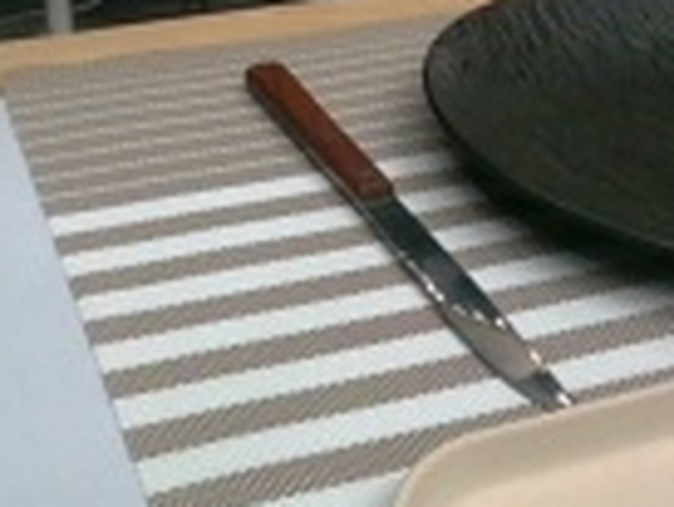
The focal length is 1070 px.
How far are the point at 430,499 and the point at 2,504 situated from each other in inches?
3.85

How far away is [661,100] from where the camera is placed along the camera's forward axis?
1.323ft

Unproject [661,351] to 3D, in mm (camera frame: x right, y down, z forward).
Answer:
(87, 27, 300)

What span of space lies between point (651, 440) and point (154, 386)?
124 millimetres

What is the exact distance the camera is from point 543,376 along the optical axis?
0.288 metres

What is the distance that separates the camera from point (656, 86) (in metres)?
0.412

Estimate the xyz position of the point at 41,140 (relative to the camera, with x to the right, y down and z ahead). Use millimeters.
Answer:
(-107, -41, 379)

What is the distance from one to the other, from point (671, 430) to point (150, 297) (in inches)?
5.66

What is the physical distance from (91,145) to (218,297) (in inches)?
4.03

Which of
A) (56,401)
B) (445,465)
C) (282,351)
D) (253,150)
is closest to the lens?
(445,465)

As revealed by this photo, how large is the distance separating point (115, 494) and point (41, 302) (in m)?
0.078

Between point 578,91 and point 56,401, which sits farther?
point 578,91

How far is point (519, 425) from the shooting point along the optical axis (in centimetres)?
25.3

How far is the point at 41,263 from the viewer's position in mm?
318

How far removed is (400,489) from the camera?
235mm

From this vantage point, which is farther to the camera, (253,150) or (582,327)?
(253,150)

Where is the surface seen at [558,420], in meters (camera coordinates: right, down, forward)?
(0.051, 0.039, 0.256)

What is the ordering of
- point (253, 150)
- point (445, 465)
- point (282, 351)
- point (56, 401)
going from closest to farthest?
point (445, 465) → point (56, 401) → point (282, 351) → point (253, 150)

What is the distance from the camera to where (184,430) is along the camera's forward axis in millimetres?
265

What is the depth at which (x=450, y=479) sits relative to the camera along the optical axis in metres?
0.244

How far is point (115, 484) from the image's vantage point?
0.248 metres

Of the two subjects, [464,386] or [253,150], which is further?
[253,150]

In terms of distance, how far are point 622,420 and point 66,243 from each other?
0.171 metres
